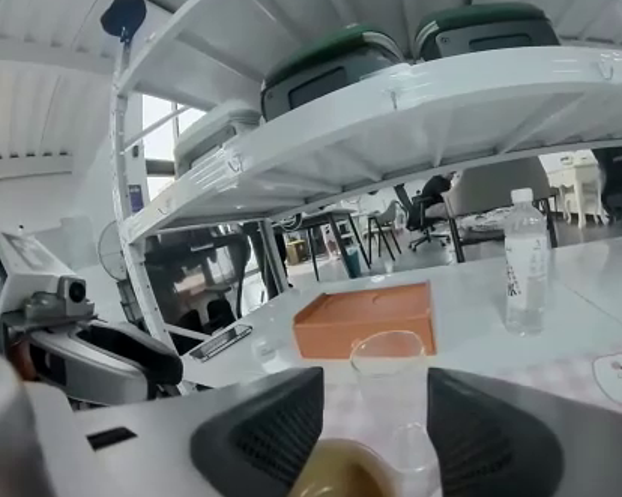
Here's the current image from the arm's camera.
distance camera to the plastic bottle @ (x=526, y=265) (centimeters):
21.6
distance camera to the surface at (x=325, y=59) (centimeters):
35.5
distance camera to the surface at (x=296, y=334) (centimeters):
40.2
distance camera to the surface at (x=184, y=298) (centimeters):
84.8
distance camera to the surface at (x=510, y=200) (centimeters):
65.0
